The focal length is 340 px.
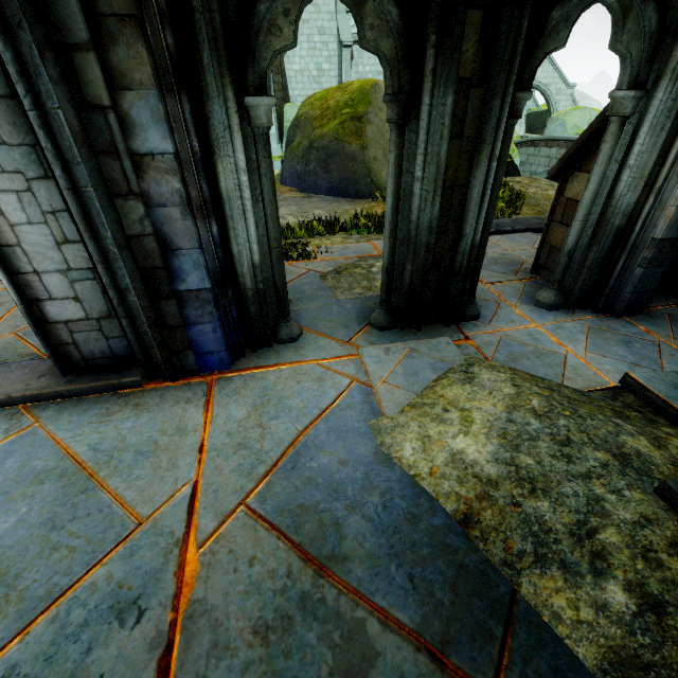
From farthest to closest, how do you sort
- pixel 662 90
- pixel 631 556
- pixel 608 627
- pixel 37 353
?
pixel 37 353, pixel 662 90, pixel 631 556, pixel 608 627

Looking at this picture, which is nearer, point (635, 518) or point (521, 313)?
point (635, 518)

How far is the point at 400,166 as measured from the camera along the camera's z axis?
3.03m

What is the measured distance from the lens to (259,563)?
76.5 inches

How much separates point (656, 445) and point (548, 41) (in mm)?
3177

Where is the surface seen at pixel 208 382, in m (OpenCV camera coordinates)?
(-1.24, 0.42, 3.22)

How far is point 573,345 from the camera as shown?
3.64 m

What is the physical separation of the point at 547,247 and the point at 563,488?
3.91 metres

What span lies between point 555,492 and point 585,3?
11.9 ft

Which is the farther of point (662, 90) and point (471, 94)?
point (662, 90)

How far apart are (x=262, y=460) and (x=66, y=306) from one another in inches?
81.5

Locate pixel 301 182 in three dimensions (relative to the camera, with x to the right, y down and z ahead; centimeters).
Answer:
(-134, -558, 1210)

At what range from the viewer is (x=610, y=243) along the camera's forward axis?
3779mm

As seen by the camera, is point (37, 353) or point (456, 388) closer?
point (456, 388)

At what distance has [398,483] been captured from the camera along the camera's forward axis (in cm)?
233

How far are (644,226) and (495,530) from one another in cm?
360

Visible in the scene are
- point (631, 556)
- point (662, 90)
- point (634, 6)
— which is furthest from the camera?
point (662, 90)

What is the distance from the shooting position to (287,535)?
2.06m

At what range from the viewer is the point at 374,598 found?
1.80m

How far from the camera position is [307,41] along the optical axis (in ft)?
68.1

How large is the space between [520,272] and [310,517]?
4722 millimetres

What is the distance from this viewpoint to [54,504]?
2250 mm

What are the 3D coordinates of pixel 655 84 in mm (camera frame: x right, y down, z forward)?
(2842, -2290, 3047)
